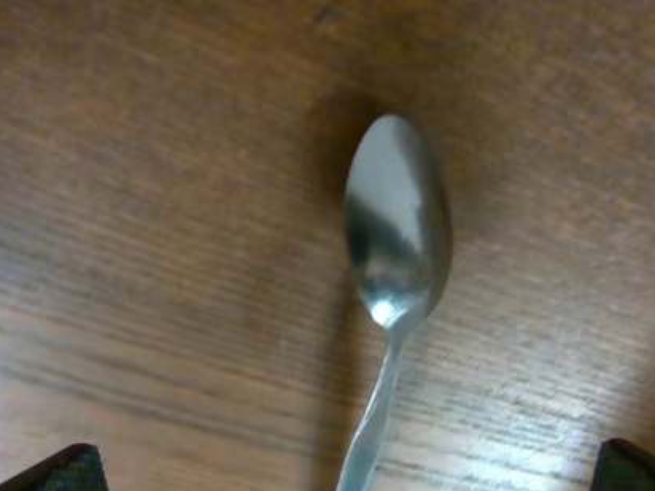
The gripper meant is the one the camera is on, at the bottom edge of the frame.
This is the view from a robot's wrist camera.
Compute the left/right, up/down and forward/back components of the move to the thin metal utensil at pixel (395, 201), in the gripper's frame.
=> 0.009 m to the right / 0.042 m up / 0.029 m forward
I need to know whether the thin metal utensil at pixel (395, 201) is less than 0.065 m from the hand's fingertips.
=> Yep
